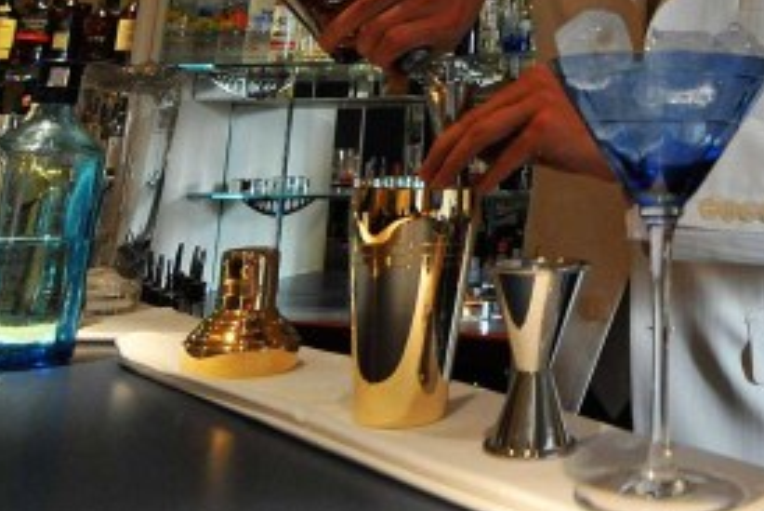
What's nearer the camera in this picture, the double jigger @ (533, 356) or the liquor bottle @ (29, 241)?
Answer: Going with the double jigger.
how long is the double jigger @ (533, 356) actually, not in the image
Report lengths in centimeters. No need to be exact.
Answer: 10 centimeters or so.
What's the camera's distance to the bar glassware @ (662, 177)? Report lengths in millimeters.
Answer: Depth: 481 millimeters.
